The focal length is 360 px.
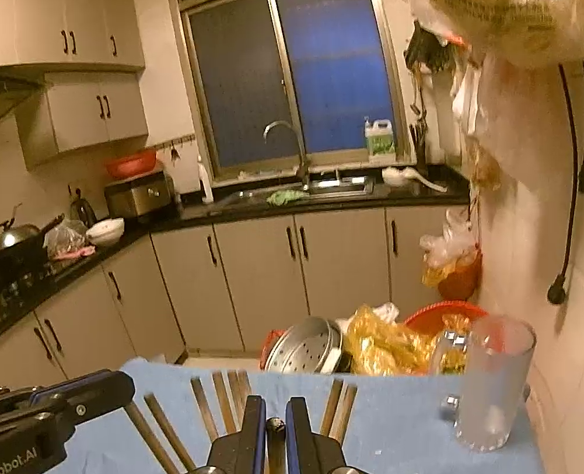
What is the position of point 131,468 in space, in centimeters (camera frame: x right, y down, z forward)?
(-21.4, 29.7, 36.5)

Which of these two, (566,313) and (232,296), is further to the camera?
(232,296)

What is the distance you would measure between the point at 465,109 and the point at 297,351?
0.757 m

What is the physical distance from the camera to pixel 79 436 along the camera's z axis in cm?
42.3

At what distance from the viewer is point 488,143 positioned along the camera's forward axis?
19.92 inches

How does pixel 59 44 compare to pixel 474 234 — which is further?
pixel 59 44

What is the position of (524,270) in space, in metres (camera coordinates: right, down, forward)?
(0.529, 0.048, 0.694)

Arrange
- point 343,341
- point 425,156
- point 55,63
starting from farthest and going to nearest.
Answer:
point 425,156 → point 55,63 → point 343,341

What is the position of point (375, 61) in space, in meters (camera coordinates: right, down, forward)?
(0.446, -0.960, 1.730)

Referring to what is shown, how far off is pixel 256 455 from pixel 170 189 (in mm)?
1806

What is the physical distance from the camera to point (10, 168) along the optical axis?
134.6cm

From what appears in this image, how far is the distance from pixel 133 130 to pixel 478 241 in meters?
1.853

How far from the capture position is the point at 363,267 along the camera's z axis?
1.436m

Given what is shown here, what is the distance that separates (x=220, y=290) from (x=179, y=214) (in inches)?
16.57

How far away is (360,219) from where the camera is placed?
1374 mm

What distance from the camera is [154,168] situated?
200.6 centimetres

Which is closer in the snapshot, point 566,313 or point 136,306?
point 566,313

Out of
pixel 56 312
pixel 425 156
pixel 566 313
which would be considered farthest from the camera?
pixel 425 156

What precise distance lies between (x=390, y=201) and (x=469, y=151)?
1.433 ft

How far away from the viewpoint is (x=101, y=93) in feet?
5.374

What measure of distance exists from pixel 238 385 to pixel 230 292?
142.9 centimetres

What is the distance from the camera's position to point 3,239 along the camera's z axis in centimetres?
105.4

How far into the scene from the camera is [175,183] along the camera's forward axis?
210.5cm
